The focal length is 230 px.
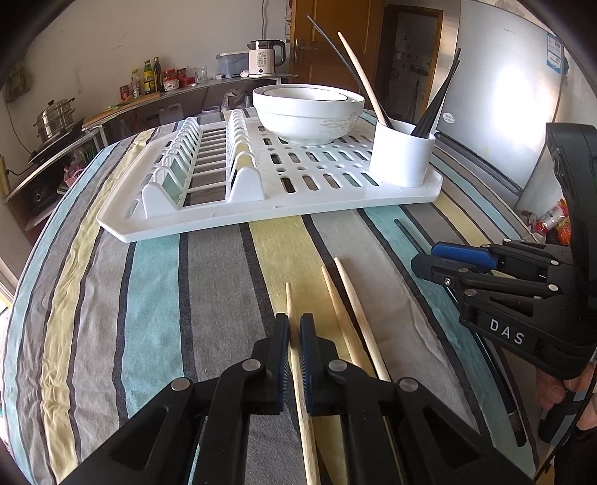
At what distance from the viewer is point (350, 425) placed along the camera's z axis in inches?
2.07

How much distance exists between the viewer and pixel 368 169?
0.246 m

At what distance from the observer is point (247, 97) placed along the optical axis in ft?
4.101

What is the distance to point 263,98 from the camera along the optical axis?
0.224m

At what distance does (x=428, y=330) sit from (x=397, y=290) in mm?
36

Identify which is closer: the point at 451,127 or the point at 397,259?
the point at 397,259

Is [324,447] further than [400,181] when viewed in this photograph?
No

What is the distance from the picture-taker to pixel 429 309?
140mm

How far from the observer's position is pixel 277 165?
0.242 meters

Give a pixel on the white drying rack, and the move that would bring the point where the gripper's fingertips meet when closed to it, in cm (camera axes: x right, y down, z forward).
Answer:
(284, 198), offset (-1.0, -8.9, 6.3)

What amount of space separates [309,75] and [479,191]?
4.636 ft

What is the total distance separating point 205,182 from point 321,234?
0.134m

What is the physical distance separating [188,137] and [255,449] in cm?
34.5

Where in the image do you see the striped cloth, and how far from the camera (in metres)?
(157, 299), 0.135 metres

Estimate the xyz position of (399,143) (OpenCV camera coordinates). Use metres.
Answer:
(0.102, -0.116, 0.189)

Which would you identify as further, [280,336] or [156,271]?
[156,271]

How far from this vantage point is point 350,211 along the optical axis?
0.658 ft

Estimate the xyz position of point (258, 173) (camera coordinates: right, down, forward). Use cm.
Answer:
(-3.0, -7.0, 17.3)

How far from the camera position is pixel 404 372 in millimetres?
112
